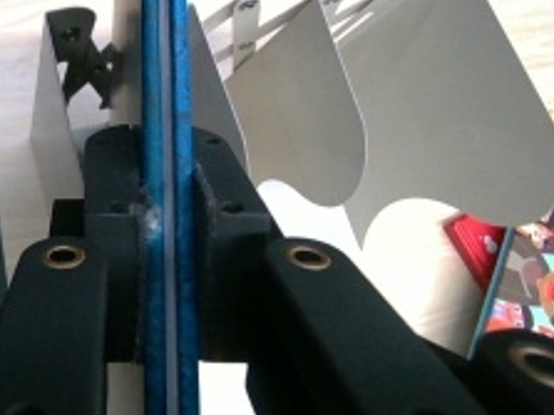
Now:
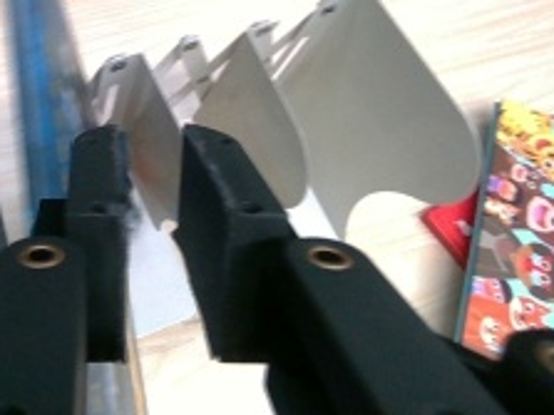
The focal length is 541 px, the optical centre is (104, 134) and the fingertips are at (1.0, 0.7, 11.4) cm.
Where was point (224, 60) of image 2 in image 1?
[276, 27]
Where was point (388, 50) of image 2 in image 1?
[474, 41]
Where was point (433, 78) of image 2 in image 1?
[526, 81]
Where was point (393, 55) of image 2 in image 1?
[479, 48]
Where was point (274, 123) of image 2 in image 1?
[320, 103]
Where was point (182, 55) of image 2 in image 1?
[234, 14]
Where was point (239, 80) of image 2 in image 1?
[288, 52]
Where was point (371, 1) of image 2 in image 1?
out of view
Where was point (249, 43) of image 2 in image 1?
[317, 10]
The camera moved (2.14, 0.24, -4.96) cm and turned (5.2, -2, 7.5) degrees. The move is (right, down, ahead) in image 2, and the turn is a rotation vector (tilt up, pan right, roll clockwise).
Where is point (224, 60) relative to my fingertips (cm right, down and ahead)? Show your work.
Same point in image 1: (276, 27)
Lens distortion: small
With the camera's turn undone = (276, 27) rotated by (-5.2, 2, -7.5) degrees = (282, 54)
Shift in x = 282 − 224 = 58 px
Pixels from centre = 282 − 104 = 178 px
Depth = (focal length × move right − pixels from centre × move ahead) / shift = (541 × 2.14 − 178 × (-4.96)) / 58 = (1157.74 − (-882.88)) / 58 = 2040.62 / 58 = 35.2 cm
Right of the camera = (x − centre x) × depth / focal length = (224 − 104) × 35.2 / 541 = 7.8 cm
Down from the camera = (y − centre y) × depth / focal length = (60 − 134) × 35.2 / 541 = -4.8 cm
From the fingertips = (right, down, depth) − fingertips = (7.8, -4.8, 35.2) − (1.0, 0.7, 11.4) = (6.8, -5.5, 23.8) cm
Between the fingers? no
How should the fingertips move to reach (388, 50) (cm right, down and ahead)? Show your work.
Same point in image 1: (474, 41)
Lens distortion: small
With the camera's turn undone = (474, 41) rotated by (-5.2, 2, -7.5) degrees = (484, 40)
Shift in x = 484 − 388 = 96 px
Pixels from centre = 484 − 104 = 380 px
Depth = (focal length × move right − pixels from centre × move ahead) / shift = (541 × 2.14 − 380 × (-4.96)) / 96 = (1157.74 − (-1884.8)) / 96 = 3042.54 / 96 = 31.7 cm
Right of the camera ≈ 16.8 cm
Down from the camera ≈ -4.9 cm
From the fingertips = (right, down, depth) − fingertips = (16.8, -4.9, 31.7) − (1.0, 0.7, 11.4) = (15.8, -5.6, 20.3) cm
Between the fingers? no
